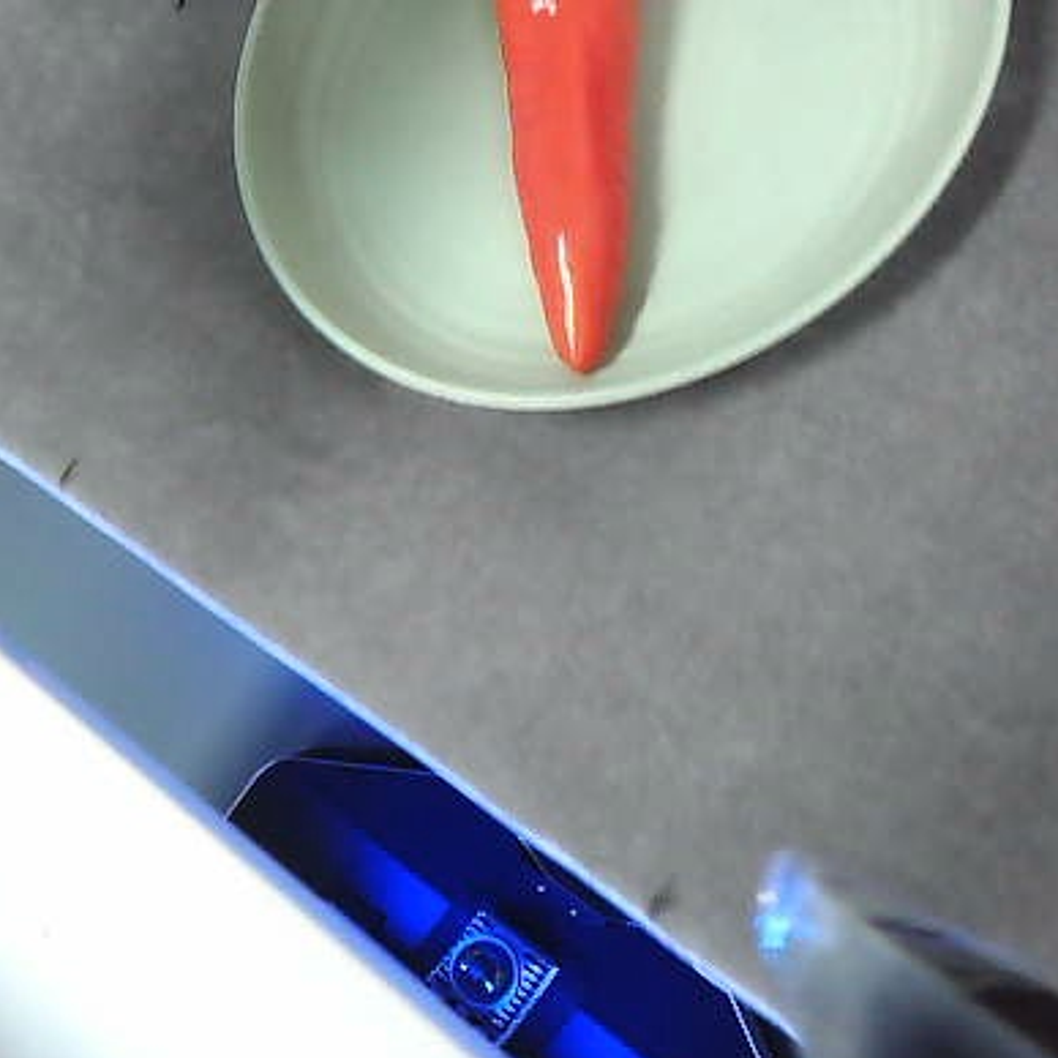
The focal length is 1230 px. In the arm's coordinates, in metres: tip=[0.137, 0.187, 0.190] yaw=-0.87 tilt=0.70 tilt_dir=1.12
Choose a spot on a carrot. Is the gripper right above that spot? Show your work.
Carrot: pixel (573, 162)
Going straight down, the gripper lands at: (601, 936)
Gap right in the image ≈ 0.007 m (measured parallel to the ground, though from here the point appears left of the landing spot)
Gap up in the image ≈ 0.187 m
Image right, in the arm's axes = (cos(yaw), sin(yaw)) = (cos(-0.87), sin(-0.87)) = (0.645, -0.764)
Image up, in the arm's axes = (-sin(yaw), cos(yaw)) = (0.764, 0.645)
Move = gap right × image right + gap up × image up = 0.007 × (0.645, -0.764) + 0.187 × (0.764, 0.645) = (0.147, 0.115) m
Target = tip + move = (0.137, 0.187) + (0.147, 0.115) = (0.284, 0.302) m
Length of the move = √(0.147² + 0.115²) = 0.187 m
Lined up (within 0.02 m)? 0.187 ≥ 0.02, so no
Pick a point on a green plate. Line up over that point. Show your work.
Green plate: pixel (374, 189)
Going straight down, the gripper lands at: (601, 936)
Gap right in the image ≈ -0.055 m
Gap up in the image ≈ 0.211 m
Image right, in the arm's axes = (cos(yaw), sin(yaw)) = (cos(-0.87), sin(-0.87)) = (0.645, -0.764)
Image up, in the arm's axes = (-sin(yaw), cos(yaw)) = (0.764, 0.645)
Move = gap right × image right + gap up × image up = -0.055 × (0.645, -0.764) + 0.211 × (0.764, 0.645) = (0.126, 0.178) m
Target = tip + move = (0.137, 0.187) + (0.126, 0.178) = (0.263, 0.365) m
Length of the move = √(0.126² + 0.178²) = 0.218 m
Lined up to begin with (within 0.02 m)? 0.218 ≥ 0.02, so no
